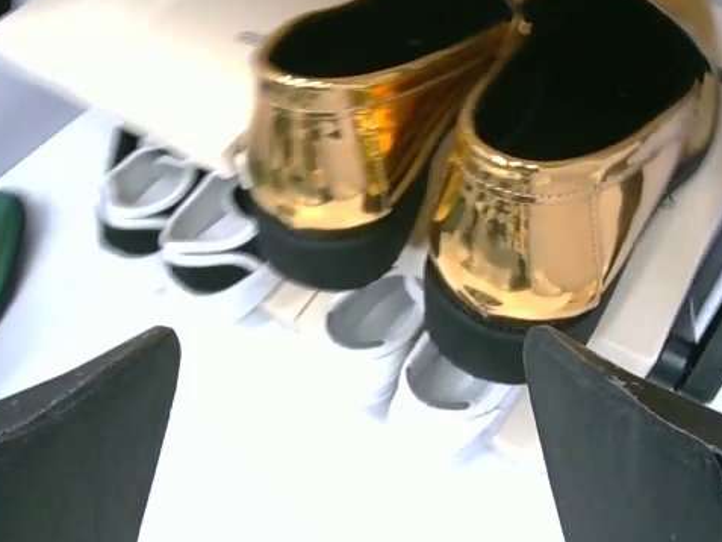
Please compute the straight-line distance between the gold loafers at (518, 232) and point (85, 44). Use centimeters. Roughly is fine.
about 33 cm
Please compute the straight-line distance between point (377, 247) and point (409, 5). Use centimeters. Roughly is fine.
about 11 cm
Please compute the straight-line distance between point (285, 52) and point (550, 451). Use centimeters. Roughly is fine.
about 16 cm
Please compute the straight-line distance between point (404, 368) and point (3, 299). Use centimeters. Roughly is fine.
about 41 cm
